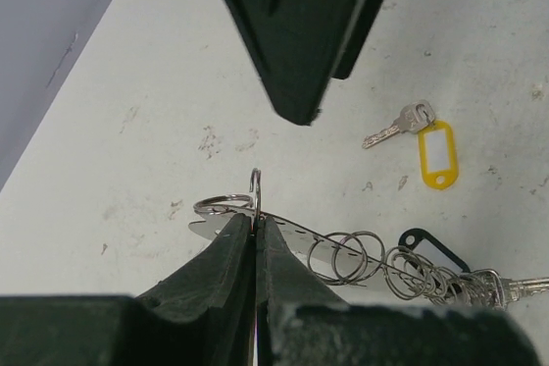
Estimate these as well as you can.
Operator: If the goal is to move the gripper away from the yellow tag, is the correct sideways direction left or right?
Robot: Left.
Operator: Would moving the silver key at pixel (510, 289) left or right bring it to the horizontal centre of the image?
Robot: Left.
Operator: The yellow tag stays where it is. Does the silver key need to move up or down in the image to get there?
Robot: Up.
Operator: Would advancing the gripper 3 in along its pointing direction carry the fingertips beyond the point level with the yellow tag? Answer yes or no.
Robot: No.
